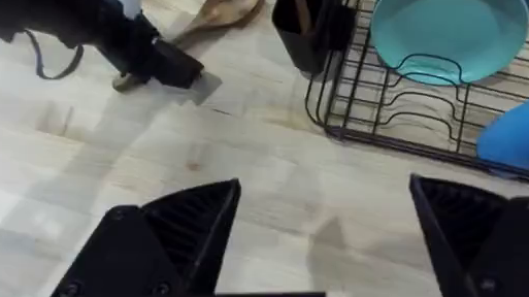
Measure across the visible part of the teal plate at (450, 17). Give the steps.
Actual size ~ 17.7 cm
Edges: (370, 28), (528, 28)
Size in pixels = 528 - 370 = 158 px
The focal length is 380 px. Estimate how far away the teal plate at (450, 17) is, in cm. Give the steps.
Distance = focal length * actual size / size in pixels = 380 * 17.7 / 158 = 42.6 cm
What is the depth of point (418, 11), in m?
0.45
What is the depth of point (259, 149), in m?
0.52
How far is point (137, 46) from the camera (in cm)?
43.6
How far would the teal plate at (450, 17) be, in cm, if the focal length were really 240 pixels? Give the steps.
Distance = focal length * actual size / size in pixels = 240 * 17.7 / 158 = 26.9 cm
